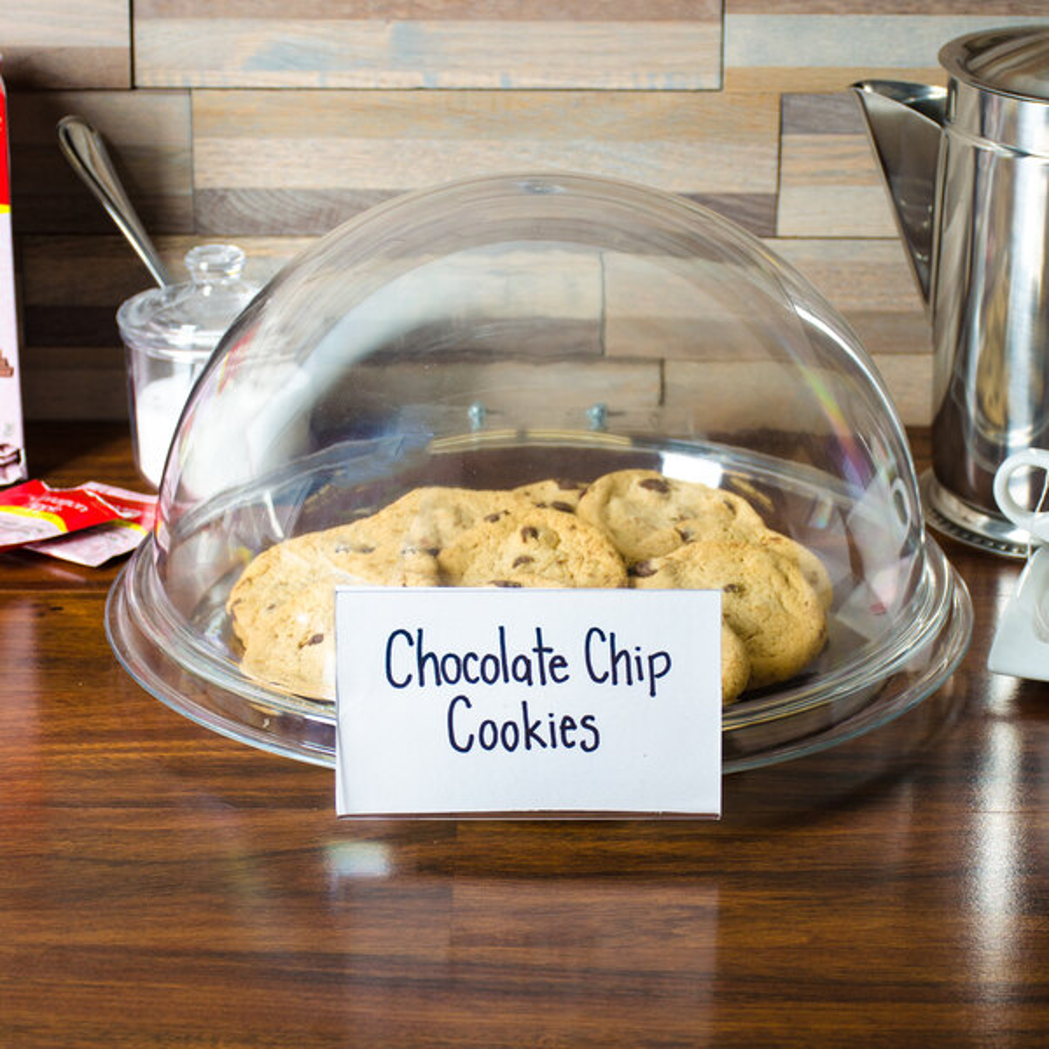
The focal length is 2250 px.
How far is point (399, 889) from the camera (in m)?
0.747
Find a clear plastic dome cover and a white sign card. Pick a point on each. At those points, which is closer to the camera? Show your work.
Clear plastic dome cover: at (528, 406), depth ≈ 84.3 cm
White sign card: at (528, 703), depth ≈ 75.2 cm
Depths: 75.2 < 84.3
Answer: white sign card
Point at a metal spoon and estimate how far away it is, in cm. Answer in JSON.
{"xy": [109, 189], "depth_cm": 104.4}
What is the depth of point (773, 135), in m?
1.081
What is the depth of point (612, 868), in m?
0.756
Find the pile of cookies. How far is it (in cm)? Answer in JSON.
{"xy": [542, 555], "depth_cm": 80.6}
